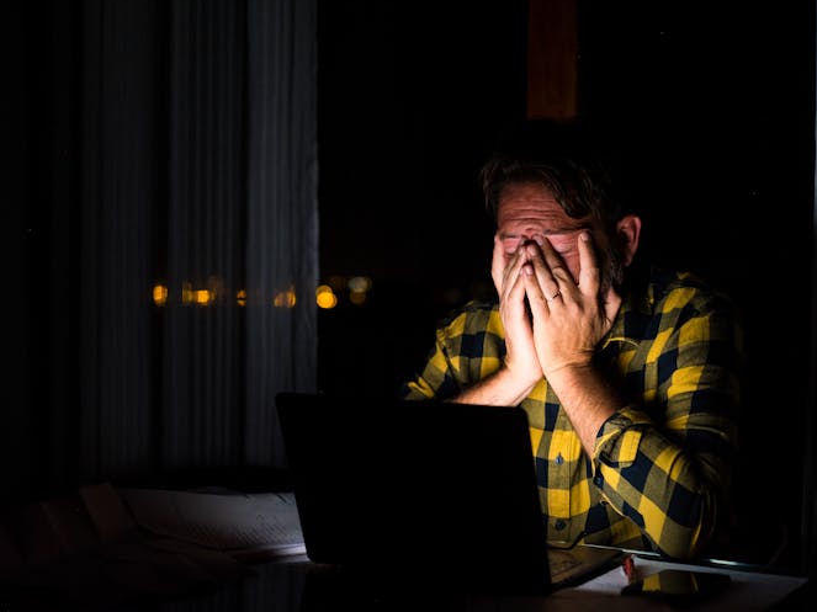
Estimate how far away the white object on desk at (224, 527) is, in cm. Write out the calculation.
Opposite edges: (134, 520), (300, 526)
Real size: about 24.4 cm
Apparent size = sqrt((300 - 134)^2 + (526 - 520)^2) = 166 px
Focal length: about 1010 px
Depth = focal length * real size / apparent size = 1010 * 24.4 / 166 = 148.5 cm
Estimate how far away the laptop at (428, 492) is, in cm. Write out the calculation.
Opposite edges: (301, 531), (624, 555)
Real size: about 36.7 cm
Apparent size = sqrt((624 - 301)^2 + (555 - 531)^2) = 324 px
Depth = focal length * real size / apparent size = 1010 * 36.7 / 324 = 114.4 cm
